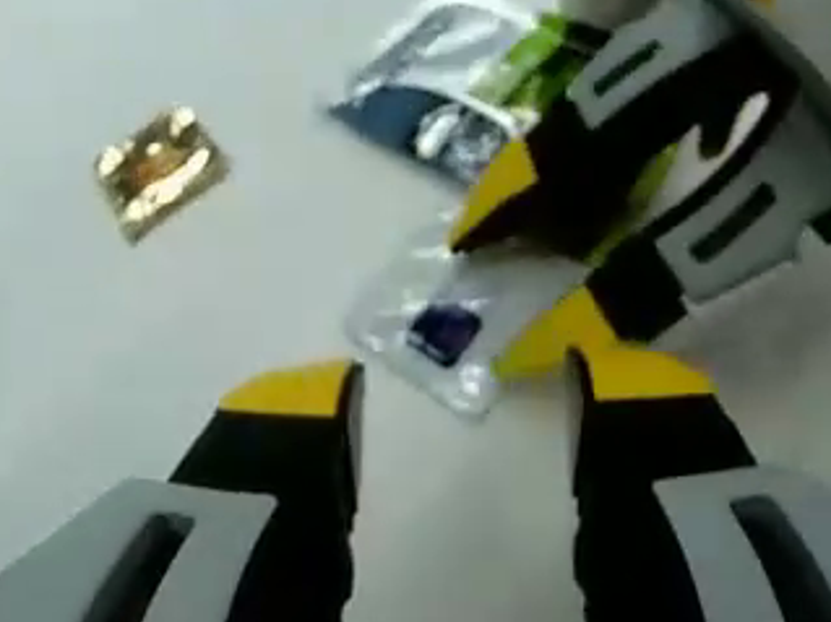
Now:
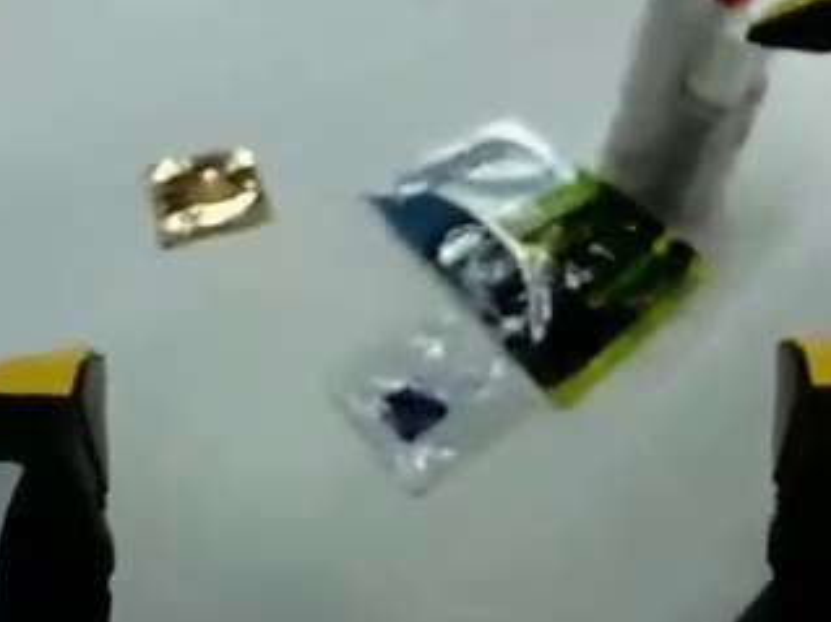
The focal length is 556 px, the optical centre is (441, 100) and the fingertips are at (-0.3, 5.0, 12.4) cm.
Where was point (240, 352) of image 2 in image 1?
[242, 326]
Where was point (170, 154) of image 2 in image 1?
[111, 142]
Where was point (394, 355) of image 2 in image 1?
[402, 272]
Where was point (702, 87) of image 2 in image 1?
out of view
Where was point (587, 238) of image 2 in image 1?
[570, 81]
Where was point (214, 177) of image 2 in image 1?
[160, 148]
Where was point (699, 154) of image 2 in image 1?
out of view
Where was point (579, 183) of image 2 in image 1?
[544, 27]
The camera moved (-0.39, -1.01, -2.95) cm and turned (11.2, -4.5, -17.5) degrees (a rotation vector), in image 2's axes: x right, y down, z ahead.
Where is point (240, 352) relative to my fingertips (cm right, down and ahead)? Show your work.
Same point in image 1: (242, 326)
Lens distortion: large, but it has little effect on this depth
Without the rotation = (242, 326) rotated by (-11.2, 4.5, 17.5) degrees = (195, 382)
Parallax in x = 195 − 240 = -45 px
Pixels from centre = 195 − 441 = -246 px
Depth = (focal length × move right − pixels from centre × move ahead) ÷ parallax = (556 × (-0.39) − (-246) × (-2.95)) ÷ (-45) = (-216.84 − 725.7) ÷ (-45) = -942.54 ÷ (-45) = 20.9 cm
Right of the camera ≈ -8.6 cm
Down from the camera ≈ 10.7 cm
Offset = (right, down, depth) − fingertips = (-8.6, 10.7, 20.9) − (-0.3, 5.0, 12.4) = (-8.3, 5.7, 8.5) cm
Between the fingers? no
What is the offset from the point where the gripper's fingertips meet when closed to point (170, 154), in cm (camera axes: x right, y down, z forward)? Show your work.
Same point in image 1: (111, 142)
Lens distortion: too large to triangulate
Estimated depth ≈ 30.9 cm
Right of the camera ≈ -16.5 cm
Down from the camera ≈ 3.3 cm
Offset = (right, down, depth) − fingertips = (-16.5, 3.3, 30.9) − (-0.3, 5.0, 12.4) = (-16.2, -1.7, 18.5) cm
Between the fingers? no
